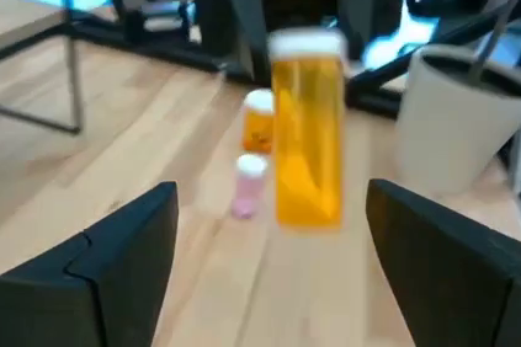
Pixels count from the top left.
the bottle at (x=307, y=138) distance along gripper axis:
21mm.
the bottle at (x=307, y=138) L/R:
Right.
